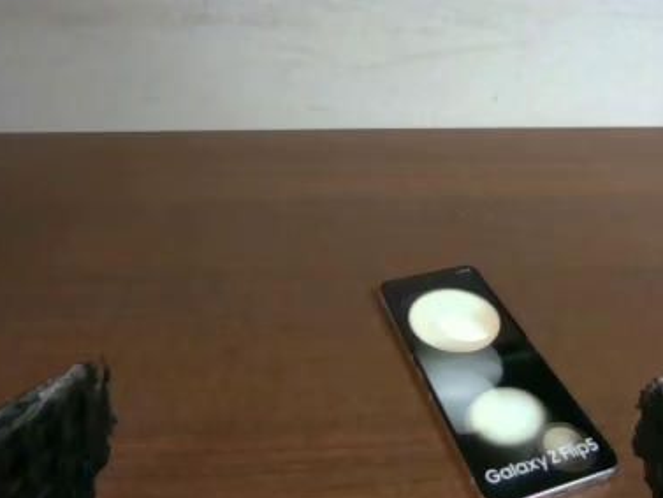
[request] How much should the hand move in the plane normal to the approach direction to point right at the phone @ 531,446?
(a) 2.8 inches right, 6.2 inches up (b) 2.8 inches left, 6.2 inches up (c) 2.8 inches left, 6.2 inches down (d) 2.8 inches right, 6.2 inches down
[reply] d
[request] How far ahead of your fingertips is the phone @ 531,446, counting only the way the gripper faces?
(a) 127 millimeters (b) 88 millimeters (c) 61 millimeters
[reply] a
